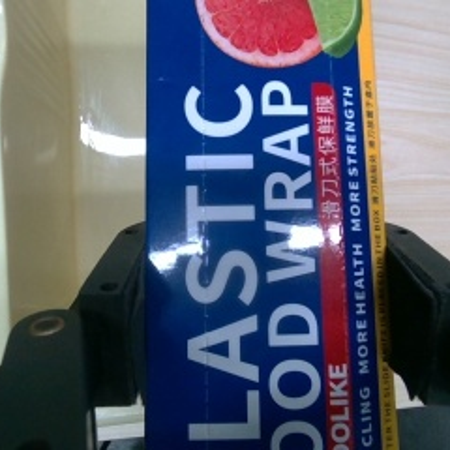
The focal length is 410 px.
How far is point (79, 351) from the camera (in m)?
0.061
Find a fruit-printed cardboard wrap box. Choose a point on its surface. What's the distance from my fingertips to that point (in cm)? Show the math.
Where the fingertips would meet: at (256, 252), depth: about 11.4 cm
Fruit-printed cardboard wrap box: at (269, 377), depth: about 8.1 cm
Forward = object depth - fingertip depth = 8.1 - 11.4 = -3.3 cm
Right of the fingertips: about 0.0 cm
Down from the fingertips: about 2.3 cm
Straight-line distance = sqrt(forward^2 + right^2 + down^2) = sqrt((-3.3)^2 + 0.0^2 + 2.3^2) = 4.0 cm
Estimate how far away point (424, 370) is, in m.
0.076
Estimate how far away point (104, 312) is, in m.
0.071
